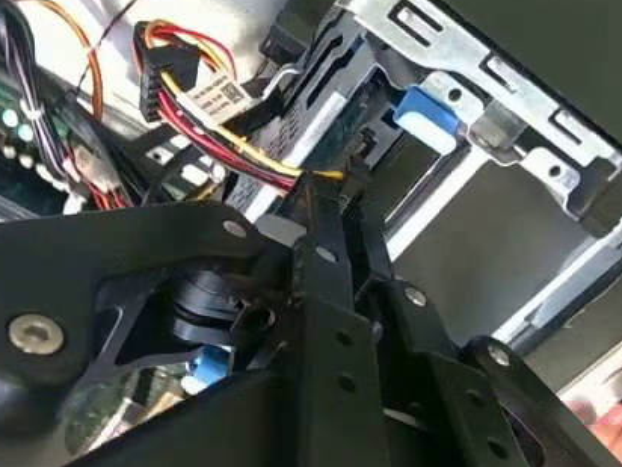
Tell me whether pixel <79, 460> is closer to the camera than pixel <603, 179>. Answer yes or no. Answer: Yes.
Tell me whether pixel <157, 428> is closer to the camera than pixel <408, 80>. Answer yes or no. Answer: Yes.
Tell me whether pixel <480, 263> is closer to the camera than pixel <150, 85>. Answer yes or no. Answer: No.
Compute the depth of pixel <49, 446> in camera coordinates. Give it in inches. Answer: 2.7 inches.
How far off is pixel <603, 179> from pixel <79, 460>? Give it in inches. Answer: Roughly 5.5 inches in a straight line.
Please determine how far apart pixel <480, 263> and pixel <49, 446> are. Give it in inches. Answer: My estimate is 7.9 inches.
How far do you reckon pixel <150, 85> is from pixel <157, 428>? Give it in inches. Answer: Best guess: 4.8 inches.
